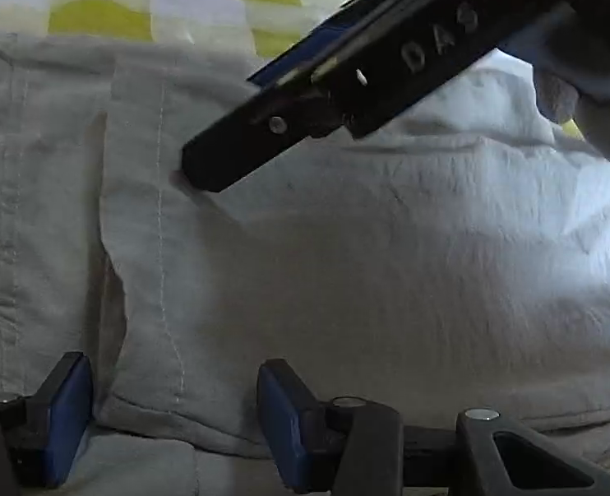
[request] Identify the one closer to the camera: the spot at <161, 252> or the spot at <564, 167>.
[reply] The spot at <161, 252>.
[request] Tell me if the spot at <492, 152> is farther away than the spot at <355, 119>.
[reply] Yep.
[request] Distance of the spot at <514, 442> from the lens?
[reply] 91 millimeters.
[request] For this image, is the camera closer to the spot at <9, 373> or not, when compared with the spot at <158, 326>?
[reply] Yep.
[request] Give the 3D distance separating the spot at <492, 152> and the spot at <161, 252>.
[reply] 173 millimeters.
